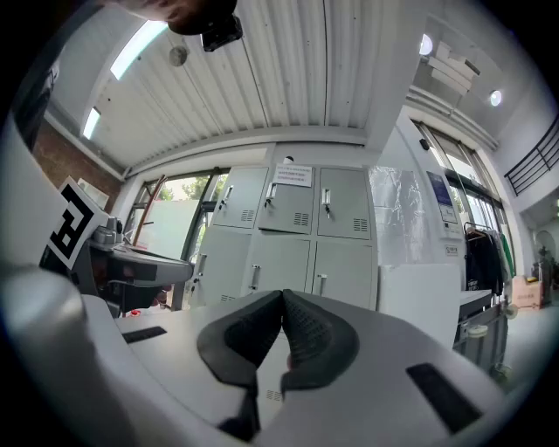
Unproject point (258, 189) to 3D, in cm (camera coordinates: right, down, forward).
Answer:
(-15.2, -21.8, 76.4)

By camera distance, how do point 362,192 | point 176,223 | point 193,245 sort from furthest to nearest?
point 176,223, point 193,245, point 362,192

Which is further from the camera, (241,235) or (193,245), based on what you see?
(193,245)

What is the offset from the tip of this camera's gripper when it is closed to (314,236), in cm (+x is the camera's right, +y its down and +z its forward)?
(14.9, -0.4, 50.5)

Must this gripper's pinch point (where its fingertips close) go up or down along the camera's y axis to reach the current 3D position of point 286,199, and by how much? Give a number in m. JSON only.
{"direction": "up", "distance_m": 0.190}

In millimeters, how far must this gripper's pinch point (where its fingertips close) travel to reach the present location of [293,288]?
488

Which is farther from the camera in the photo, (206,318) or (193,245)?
(193,245)

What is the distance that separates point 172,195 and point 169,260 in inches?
114.77

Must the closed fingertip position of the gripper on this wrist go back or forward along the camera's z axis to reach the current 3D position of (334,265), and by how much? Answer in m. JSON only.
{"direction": "forward", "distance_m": 0.442}

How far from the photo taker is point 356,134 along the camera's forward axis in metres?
1.317

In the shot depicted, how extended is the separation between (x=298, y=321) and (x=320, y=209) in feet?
2.020

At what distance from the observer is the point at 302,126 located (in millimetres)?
1472

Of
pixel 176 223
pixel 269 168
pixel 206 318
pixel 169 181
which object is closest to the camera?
pixel 206 318

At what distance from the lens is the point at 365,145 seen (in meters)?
1.329

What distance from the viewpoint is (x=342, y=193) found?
669 millimetres

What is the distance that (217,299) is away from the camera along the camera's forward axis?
1.797 feet

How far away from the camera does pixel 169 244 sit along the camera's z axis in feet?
5.712

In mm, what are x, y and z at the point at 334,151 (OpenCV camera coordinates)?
(610, -886, 1401)

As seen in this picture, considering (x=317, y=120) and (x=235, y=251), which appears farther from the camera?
(x=317, y=120)

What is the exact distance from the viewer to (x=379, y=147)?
1.261 meters

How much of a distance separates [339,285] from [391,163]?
1.618 m

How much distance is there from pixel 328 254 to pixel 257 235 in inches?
14.05

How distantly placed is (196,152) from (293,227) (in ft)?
7.404

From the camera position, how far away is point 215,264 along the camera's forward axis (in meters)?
0.600

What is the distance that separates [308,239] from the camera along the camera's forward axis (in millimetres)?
608

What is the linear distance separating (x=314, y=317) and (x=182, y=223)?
7.890ft

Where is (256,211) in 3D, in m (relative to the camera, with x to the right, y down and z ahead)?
(-0.149, -0.076, 0.710)
